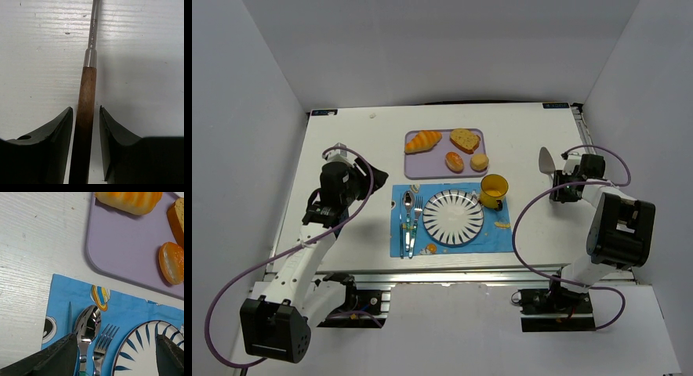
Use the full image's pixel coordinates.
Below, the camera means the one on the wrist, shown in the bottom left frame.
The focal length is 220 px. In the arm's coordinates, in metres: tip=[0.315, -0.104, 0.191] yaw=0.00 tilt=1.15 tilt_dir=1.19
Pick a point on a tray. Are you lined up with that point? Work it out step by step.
Tray: pixel (117, 241)
Going straight down, the gripper lands at: (34, 339)
Offset right in the picture ~ 0.125 m
Offset up in the picture ~ 0.171 m
Picture right, in the arm's axes = (cos(yaw), sin(yaw)) = (cos(0.00), sin(0.00)) = (1.000, 0.000)
Picture up, in the arm's axes = (-sin(yaw), cos(yaw)) = (0.000, 1.000)
Move = offset right * picture right + offset up * picture up = 0.125 * (1.000, 0.000) + 0.171 * (0.000, 1.000) = (0.125, 0.171) m
Target = tip + move = (0.315, -0.104) + (0.125, 0.171) = (0.440, 0.067) m
Distance to move = sqrt(0.125**2 + 0.171**2) = 0.212 m
Lined up (within 0.02 m)? 0.212 >= 0.02, so no
